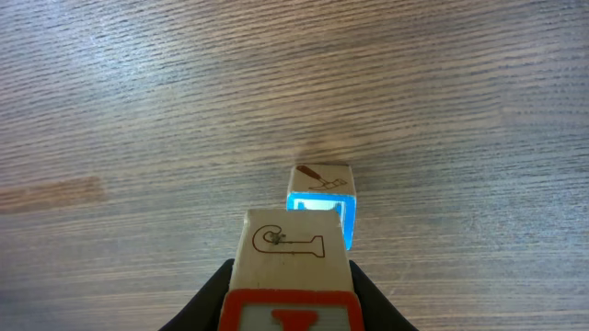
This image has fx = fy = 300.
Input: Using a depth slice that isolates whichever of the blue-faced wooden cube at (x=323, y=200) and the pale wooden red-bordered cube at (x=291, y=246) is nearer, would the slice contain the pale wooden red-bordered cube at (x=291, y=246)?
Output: yes
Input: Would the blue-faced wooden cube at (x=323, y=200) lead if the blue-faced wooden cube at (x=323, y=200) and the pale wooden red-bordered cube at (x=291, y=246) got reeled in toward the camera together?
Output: no
